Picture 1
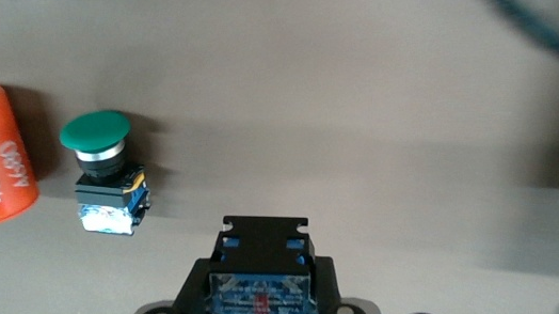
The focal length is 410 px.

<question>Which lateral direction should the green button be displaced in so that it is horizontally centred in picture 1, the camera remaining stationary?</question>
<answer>right</answer>
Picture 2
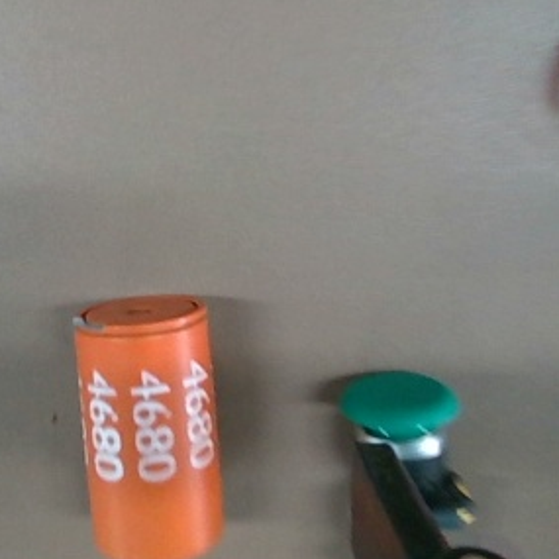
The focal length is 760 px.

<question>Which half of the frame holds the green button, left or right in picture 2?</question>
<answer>right</answer>
